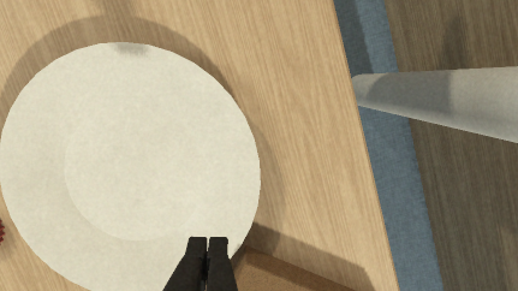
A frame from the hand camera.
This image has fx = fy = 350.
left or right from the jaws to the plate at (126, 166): left
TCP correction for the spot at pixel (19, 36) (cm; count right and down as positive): [-13, -9]
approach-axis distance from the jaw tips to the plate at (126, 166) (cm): 10
